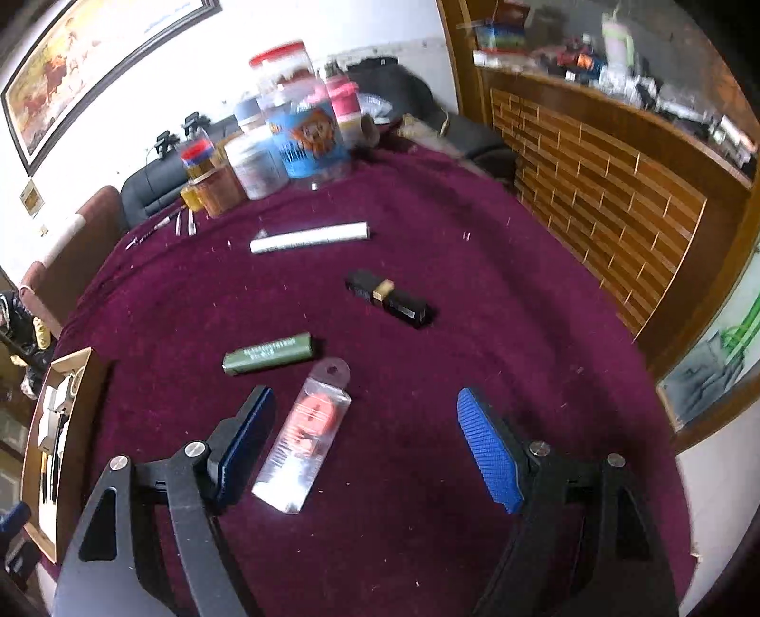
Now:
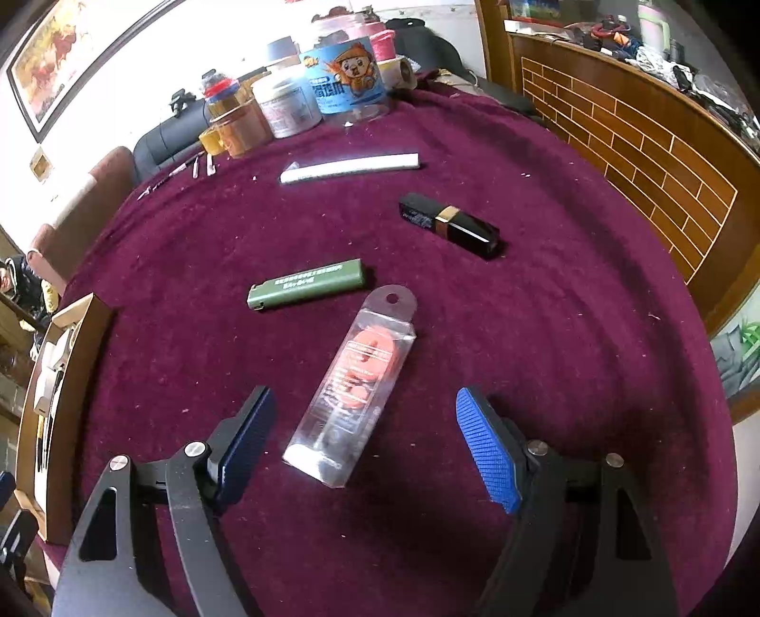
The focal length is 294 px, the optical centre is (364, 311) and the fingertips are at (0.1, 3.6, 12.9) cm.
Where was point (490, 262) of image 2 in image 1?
[421, 330]
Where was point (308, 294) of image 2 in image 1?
[270, 364]
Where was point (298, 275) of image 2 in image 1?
[261, 346]
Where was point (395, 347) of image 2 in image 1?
[333, 410]
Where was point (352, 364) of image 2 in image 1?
[299, 423]
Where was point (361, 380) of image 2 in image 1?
[307, 436]
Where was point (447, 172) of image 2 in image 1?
[394, 242]
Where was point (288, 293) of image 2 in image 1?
[254, 363]
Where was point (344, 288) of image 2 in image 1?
[298, 358]
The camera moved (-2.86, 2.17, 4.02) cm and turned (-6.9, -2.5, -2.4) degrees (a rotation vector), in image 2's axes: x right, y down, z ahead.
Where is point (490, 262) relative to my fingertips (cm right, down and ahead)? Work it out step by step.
In image 1: (421, 330)
Lens distortion: too large to triangulate
Estimated depth ≈ 17.0 cm
Right of the camera ≈ 7.9 cm
Down from the camera ≈ -3.1 cm
Offset = (right, down, depth) - fingertips = (7.9, -3.1, 17.0) - (0.1, 3.6, 12.9) = (7.8, -6.7, 4.1) cm
Would closing now pinch that exact spot? no
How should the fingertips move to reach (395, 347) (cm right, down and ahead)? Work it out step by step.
In image 1: (333, 410)
Lens distortion: small
With the camera's turn undone = (333, 410) rotated by (6.9, 2.5, 2.4) degrees = (343, 371)
Shift in x = 343 - 395 = -52 px
Pixels from centre = 343 - 364 = -21 px
Depth = (focal length · move right - pixels from centre · move ahead) / shift = (294 · (-2.86) - (-21) · 4.02) / (-52) = (-840.84 - (-84.42)) / (-52) = -756.42 / (-52) = 14.5 cm
Right of the camera = (x - centre x) · depth / focal length = (395 - 364) · 14.5 / 294 = 1.5 cm
Down from the camera = (y - centre y) · depth / focal length = (347 - 311) · 14.5 / 294 = 1.8 cm
Offset = (right, down, depth) - fingertips = (1.5, 1.8, 14.5) - (0.1, 3.6, 12.9) = (1.4, -1.8, 1.6) cm
Would closing now pinch that exact spot? no
